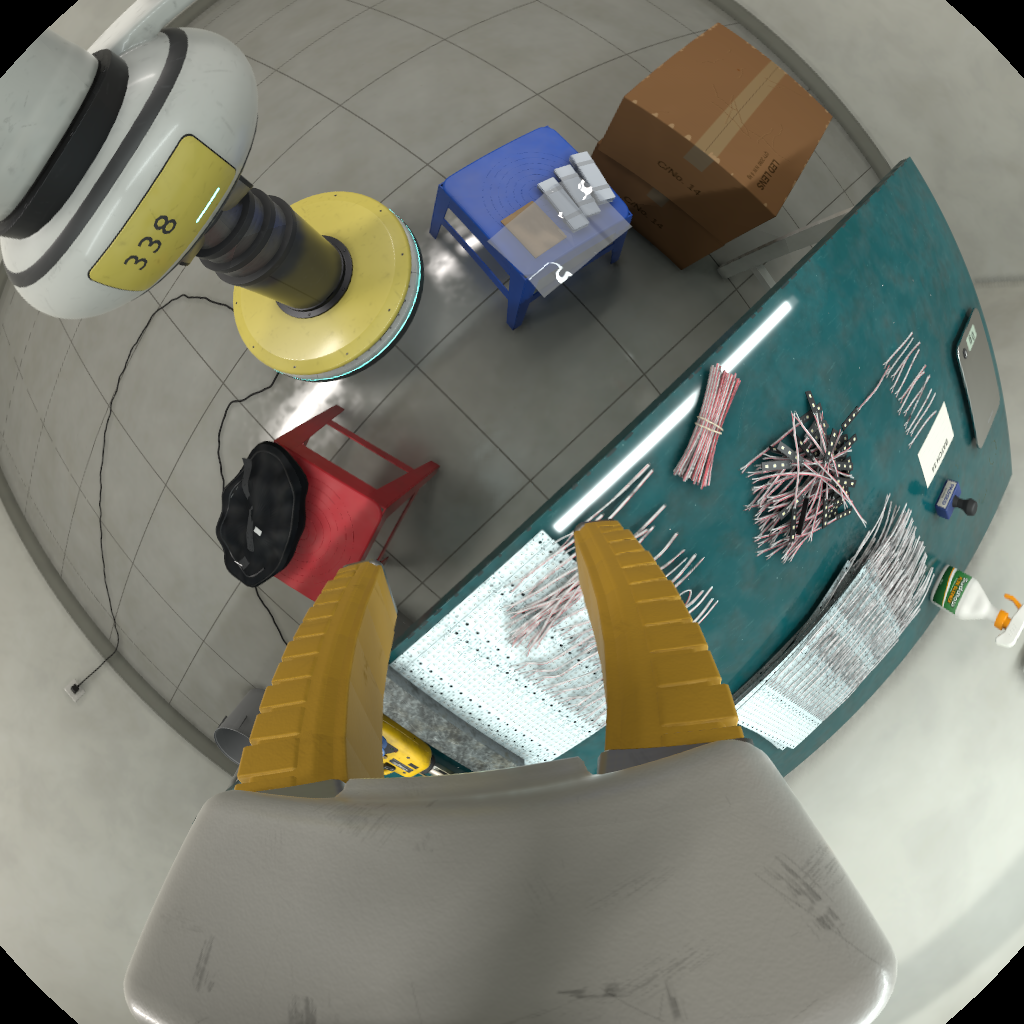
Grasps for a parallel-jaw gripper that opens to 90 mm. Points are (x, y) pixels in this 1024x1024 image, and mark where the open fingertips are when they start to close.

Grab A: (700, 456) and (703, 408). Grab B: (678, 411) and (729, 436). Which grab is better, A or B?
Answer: B

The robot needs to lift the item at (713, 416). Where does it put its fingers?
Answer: [[685, 413], [723, 433]]

